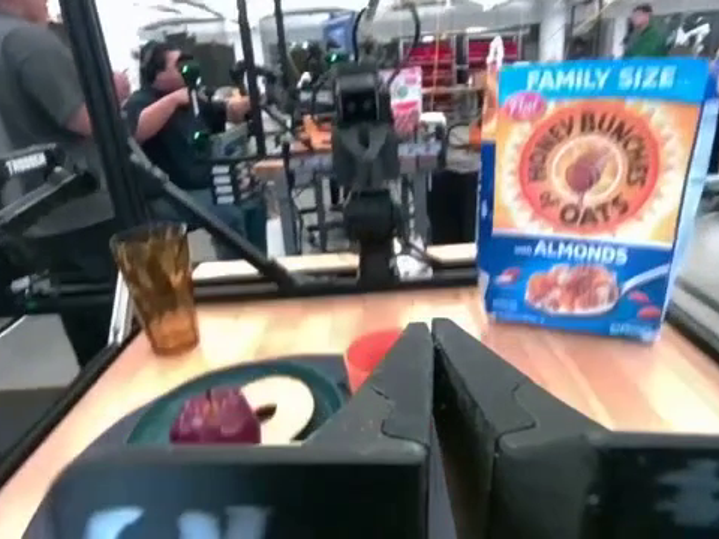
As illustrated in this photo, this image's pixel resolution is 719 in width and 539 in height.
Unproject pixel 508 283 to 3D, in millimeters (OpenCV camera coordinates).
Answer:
(191, 18, 619)

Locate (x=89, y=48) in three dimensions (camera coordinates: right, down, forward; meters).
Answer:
(-0.362, -0.296, 0.653)

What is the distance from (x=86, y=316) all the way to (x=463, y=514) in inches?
33.56

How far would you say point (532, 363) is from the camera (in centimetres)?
55.5

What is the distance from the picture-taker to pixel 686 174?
1.633 feet

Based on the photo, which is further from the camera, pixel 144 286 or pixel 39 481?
pixel 144 286

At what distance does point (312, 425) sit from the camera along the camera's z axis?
459 millimetres

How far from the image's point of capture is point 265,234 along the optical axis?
8.359 feet

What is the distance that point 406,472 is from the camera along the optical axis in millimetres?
34

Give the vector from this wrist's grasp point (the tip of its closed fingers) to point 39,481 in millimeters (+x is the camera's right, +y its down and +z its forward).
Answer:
(-306, 177, 342)

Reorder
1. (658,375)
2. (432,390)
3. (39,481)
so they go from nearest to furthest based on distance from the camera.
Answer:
(432,390) → (39,481) → (658,375)

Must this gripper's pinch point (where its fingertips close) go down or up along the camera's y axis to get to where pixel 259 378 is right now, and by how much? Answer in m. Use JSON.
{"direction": "down", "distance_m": 0.100}

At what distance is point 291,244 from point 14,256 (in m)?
1.425

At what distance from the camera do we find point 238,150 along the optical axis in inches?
87.67

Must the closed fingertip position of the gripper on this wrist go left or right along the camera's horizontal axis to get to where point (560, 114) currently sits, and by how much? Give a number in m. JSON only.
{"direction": "right", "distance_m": 0.206}

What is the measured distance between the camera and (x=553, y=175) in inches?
21.74

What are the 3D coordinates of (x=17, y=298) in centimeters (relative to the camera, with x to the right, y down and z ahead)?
(-56.0, 4.8, 80.4)

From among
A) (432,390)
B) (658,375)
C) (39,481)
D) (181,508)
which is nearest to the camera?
(181,508)

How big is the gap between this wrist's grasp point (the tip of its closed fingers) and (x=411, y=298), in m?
0.636

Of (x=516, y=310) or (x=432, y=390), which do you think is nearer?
(x=432, y=390)

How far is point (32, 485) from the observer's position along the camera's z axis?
1.462 feet

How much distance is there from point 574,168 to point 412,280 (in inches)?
11.90

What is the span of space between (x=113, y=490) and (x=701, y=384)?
59.7cm

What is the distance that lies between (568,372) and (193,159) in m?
2.097

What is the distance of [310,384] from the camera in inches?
20.28

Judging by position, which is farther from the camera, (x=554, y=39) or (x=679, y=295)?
(x=554, y=39)

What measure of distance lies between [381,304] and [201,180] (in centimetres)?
177.8
